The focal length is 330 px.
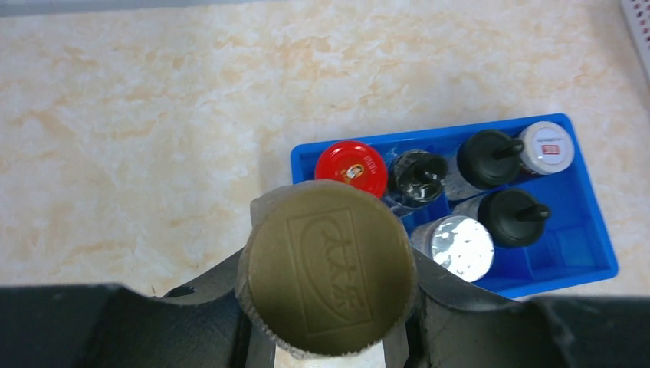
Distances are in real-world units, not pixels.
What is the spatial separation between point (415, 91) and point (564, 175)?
0.22 metres

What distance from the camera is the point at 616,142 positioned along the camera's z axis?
50.5cm

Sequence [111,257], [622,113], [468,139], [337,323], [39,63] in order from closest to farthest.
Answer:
1. [337,323]
2. [468,139]
3. [111,257]
4. [39,63]
5. [622,113]

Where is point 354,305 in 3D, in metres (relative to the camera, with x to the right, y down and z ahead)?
(0.005, 0.027, 0.074)

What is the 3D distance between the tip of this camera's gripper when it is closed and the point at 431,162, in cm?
18.3

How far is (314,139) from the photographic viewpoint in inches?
17.79

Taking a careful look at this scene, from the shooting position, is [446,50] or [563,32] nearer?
[446,50]

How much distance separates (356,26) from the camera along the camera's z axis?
1.631 feet

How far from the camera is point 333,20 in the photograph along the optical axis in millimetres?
495

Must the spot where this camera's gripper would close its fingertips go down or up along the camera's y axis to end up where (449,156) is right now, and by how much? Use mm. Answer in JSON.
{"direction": "up", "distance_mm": 52}

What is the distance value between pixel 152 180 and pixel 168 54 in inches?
7.07

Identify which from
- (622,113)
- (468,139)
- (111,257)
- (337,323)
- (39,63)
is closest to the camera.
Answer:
(337,323)

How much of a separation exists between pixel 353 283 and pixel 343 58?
45.8 centimetres

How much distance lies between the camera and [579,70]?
52.6cm

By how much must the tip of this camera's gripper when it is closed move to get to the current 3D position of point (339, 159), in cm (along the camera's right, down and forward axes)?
(0.8, -4.2, 15.2)

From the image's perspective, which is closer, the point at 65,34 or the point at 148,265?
the point at 148,265

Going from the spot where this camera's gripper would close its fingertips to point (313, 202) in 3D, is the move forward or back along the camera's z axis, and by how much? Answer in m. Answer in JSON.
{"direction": "back", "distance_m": 0.072}

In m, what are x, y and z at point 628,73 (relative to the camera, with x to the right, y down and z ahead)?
(0.486, -0.180, 0.535)

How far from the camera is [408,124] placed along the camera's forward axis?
472 millimetres

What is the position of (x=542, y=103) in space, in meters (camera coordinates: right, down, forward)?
(0.326, -0.125, 0.505)

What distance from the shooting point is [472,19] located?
52.4cm

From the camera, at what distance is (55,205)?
398mm

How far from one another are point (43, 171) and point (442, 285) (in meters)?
0.50

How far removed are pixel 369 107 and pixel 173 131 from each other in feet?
0.88

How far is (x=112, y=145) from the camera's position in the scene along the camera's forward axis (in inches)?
16.55

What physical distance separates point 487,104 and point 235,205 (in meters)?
0.39
